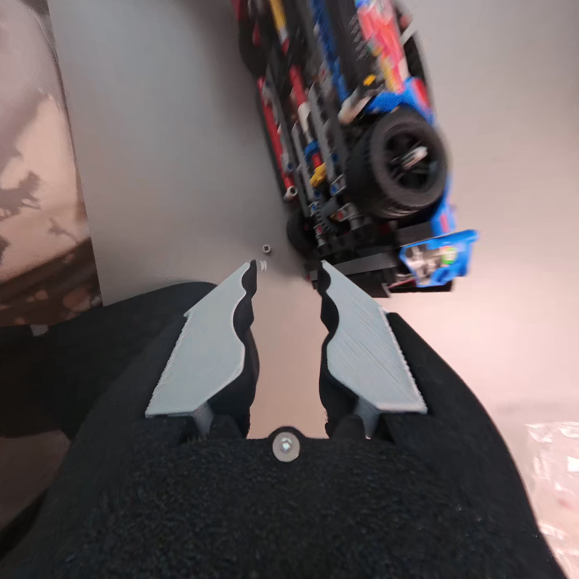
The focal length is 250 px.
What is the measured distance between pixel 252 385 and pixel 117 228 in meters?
0.223

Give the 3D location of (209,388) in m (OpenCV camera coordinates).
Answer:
(-0.022, 0.027, 0.067)

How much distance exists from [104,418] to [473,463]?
85 millimetres

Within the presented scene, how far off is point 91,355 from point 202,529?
0.229 meters

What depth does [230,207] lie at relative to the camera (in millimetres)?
228

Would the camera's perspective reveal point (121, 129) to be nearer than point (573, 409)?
Yes

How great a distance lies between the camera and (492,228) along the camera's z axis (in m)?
0.239

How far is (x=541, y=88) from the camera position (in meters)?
0.232

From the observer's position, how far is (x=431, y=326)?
0.242m

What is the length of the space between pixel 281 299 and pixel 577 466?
0.301 metres

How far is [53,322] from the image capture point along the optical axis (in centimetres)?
29.1

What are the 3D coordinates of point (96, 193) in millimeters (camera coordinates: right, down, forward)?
(-174, -86, 221)

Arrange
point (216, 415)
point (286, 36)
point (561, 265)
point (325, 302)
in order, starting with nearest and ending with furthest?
point (216, 415)
point (325, 302)
point (286, 36)
point (561, 265)

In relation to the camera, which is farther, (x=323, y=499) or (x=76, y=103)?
(x=76, y=103)

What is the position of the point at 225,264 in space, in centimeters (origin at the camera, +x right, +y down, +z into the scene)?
(-6.1, -2.3, 23.0)

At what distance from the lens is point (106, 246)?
0.224 meters

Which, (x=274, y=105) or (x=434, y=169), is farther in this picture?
(x=274, y=105)

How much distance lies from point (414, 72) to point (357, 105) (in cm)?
7.1

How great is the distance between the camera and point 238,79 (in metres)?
0.221

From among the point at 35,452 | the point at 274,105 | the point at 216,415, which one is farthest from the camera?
the point at 35,452

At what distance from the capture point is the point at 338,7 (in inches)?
4.01

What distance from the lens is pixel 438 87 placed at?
22.8 cm

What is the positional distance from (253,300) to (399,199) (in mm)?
160
